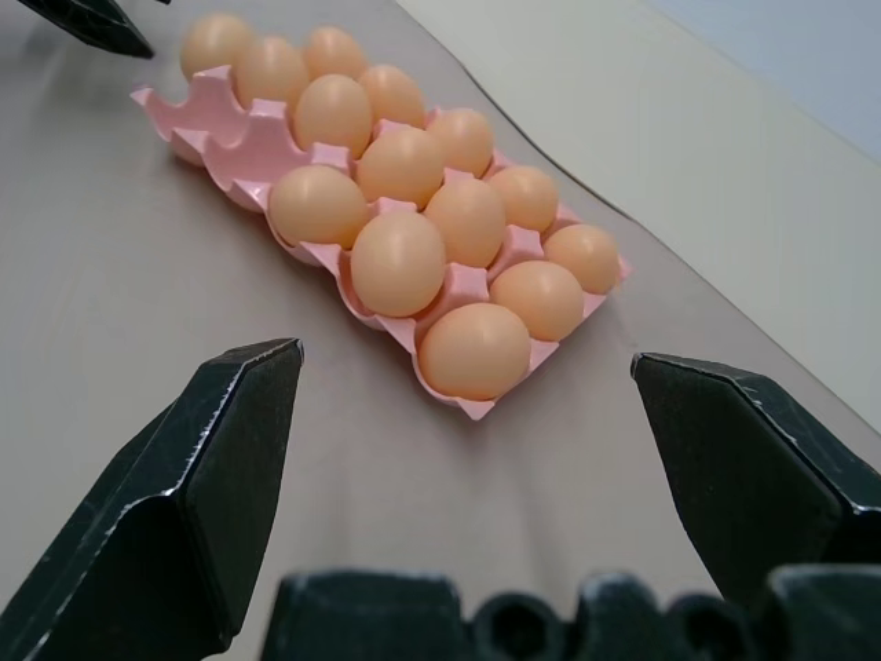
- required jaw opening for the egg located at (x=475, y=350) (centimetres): 4.3
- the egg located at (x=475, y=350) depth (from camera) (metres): 0.209
